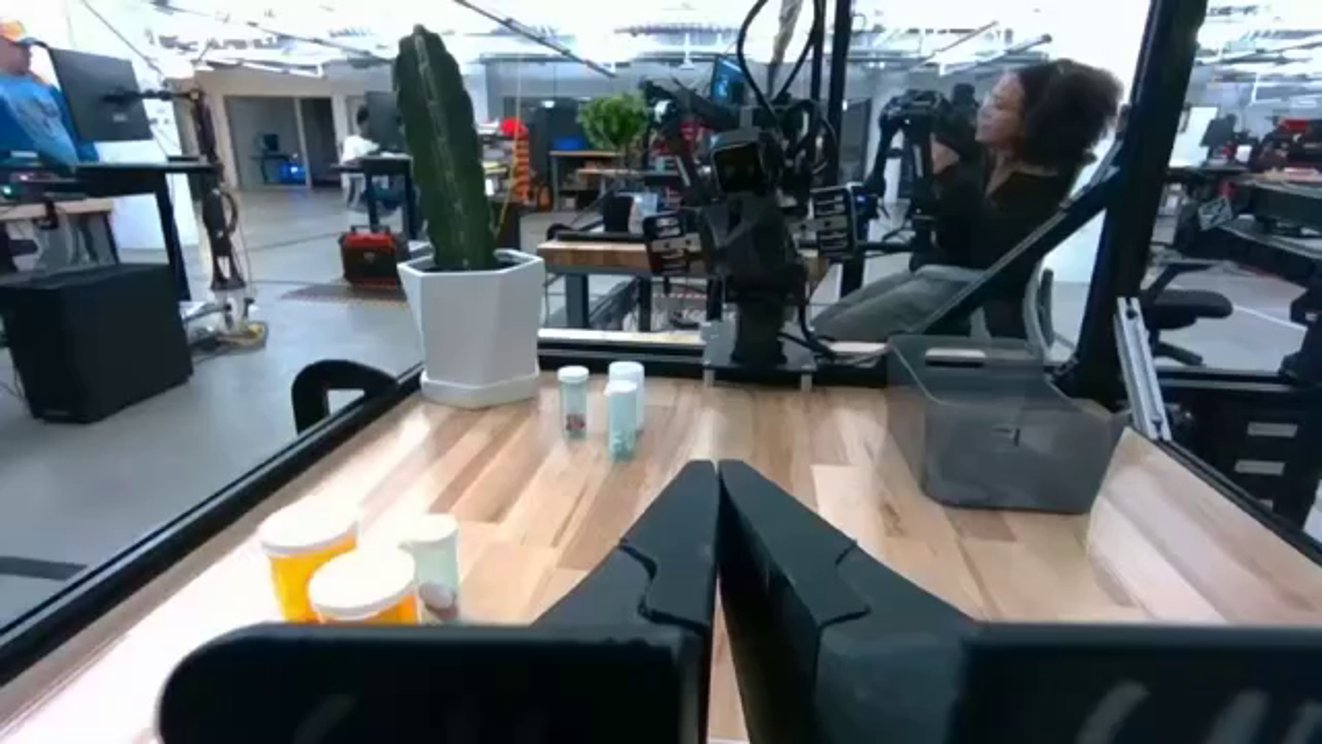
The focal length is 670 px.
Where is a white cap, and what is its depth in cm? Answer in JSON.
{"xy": [360, 585], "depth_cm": 29.6}
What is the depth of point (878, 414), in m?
0.683
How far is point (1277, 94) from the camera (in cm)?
413.3
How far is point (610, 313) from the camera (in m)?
2.257
